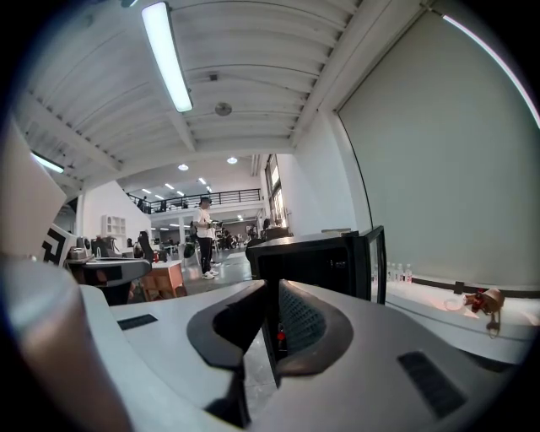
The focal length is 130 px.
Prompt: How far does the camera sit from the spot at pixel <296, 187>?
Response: 2.815 m.

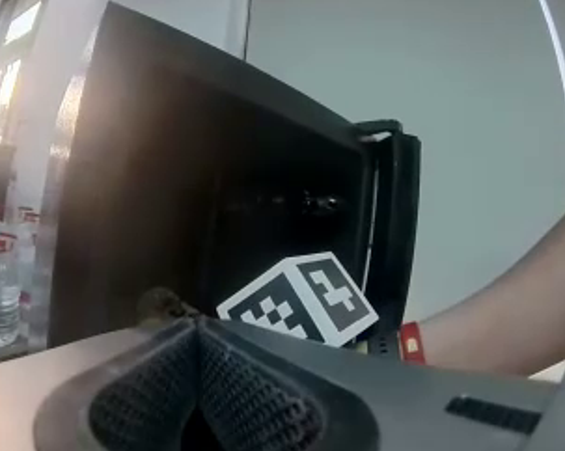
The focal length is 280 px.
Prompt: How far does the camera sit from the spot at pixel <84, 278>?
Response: 0.154 m.

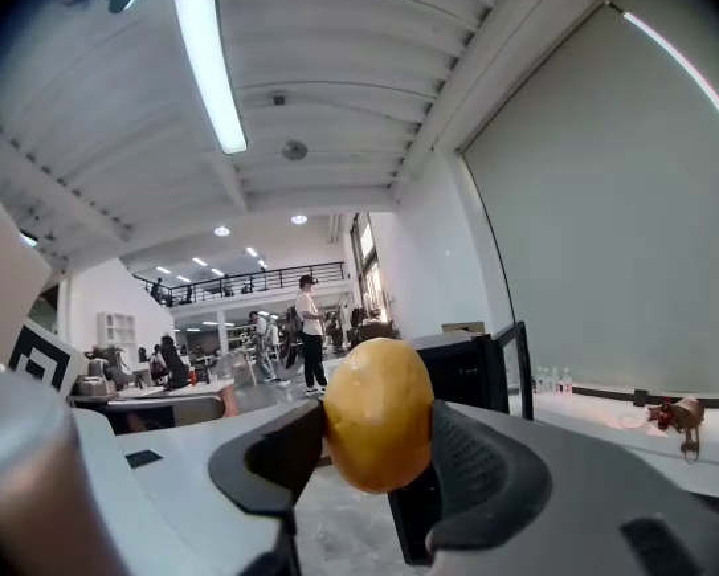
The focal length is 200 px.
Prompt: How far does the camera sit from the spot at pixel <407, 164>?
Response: 2.245 m.

